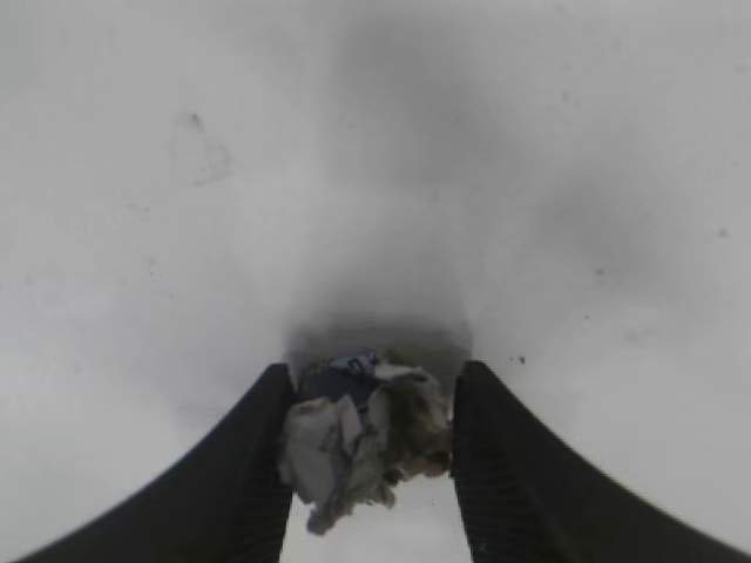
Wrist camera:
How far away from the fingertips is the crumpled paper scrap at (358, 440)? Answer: 1.9 cm
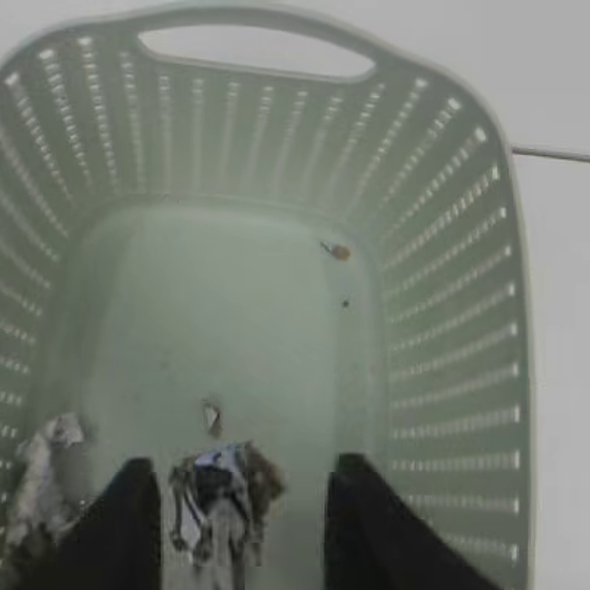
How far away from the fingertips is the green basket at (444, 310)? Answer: 13.3 cm
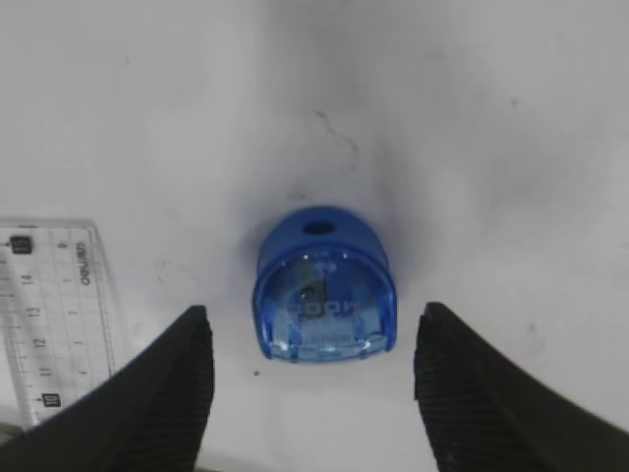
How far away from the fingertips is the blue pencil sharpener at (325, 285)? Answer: 1.3 cm
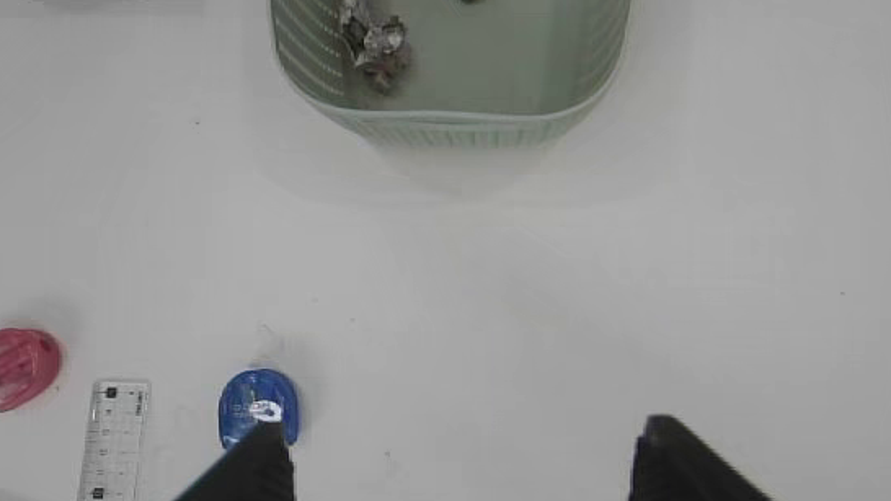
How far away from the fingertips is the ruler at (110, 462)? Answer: 34.6 cm
